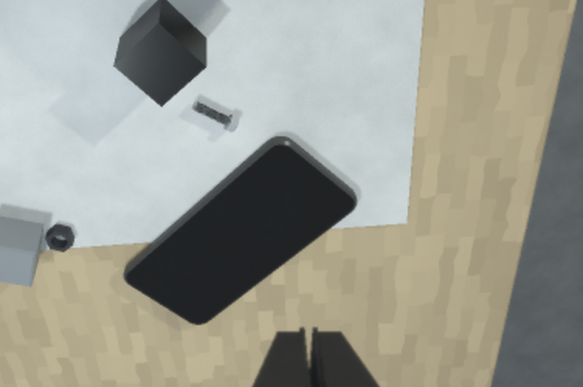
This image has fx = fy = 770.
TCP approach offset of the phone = 0.31m
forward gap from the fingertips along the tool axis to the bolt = 0.31m
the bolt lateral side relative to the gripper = left
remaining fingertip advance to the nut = 0.31m
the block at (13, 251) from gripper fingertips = 0.39m
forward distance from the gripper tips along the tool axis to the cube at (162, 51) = 0.28m
